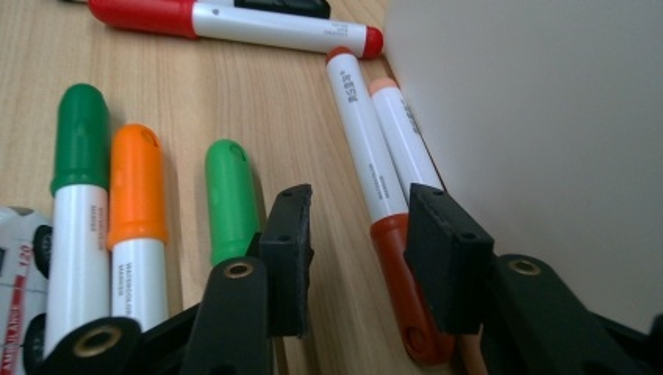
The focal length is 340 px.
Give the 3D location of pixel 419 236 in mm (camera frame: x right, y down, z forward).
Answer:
(22, 12, 84)

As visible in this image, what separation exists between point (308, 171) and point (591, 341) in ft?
0.35

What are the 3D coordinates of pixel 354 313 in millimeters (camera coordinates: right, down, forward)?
(8, 43, 116)

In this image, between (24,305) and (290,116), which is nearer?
(24,305)

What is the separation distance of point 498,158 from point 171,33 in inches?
6.01

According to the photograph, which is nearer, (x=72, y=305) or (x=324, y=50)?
(x=72, y=305)

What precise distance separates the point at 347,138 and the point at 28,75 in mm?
138

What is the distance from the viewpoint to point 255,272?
2.57 inches

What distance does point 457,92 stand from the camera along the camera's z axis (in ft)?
0.38

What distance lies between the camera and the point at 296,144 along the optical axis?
0.476 ft

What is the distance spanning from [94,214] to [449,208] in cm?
10.6

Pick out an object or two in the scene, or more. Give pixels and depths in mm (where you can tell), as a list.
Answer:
- brown-red cap [401,271]: 104 mm
- bin wall [548,116]

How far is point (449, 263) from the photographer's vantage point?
2.74 inches

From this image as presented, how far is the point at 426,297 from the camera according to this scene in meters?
0.08

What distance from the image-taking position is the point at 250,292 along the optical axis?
0.197 ft

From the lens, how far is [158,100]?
0.15 metres

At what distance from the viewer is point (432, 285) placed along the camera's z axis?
7.8cm

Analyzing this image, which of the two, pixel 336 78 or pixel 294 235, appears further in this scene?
pixel 336 78
